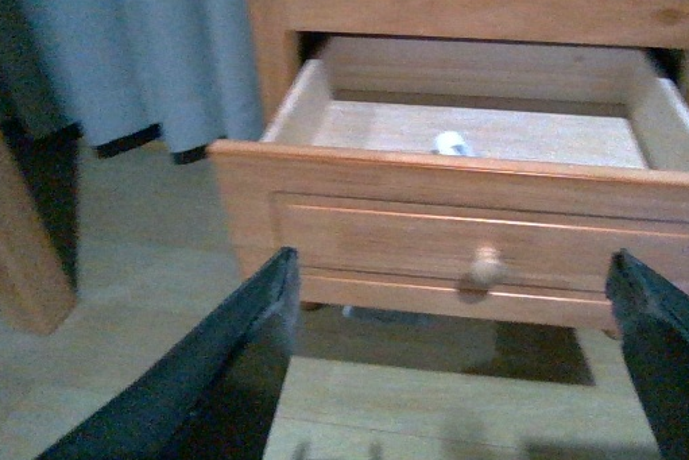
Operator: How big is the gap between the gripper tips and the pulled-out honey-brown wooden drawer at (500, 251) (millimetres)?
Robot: Approximately 287 mm.
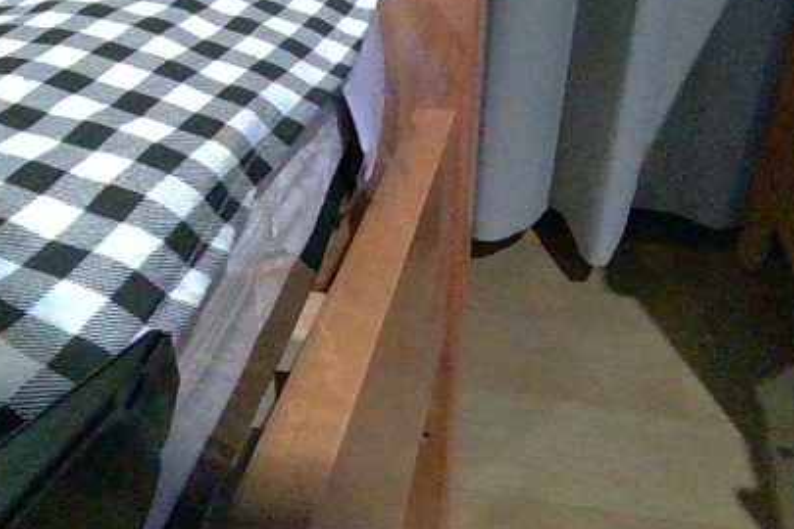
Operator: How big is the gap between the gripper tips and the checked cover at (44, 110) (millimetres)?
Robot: Approximately 165 mm.
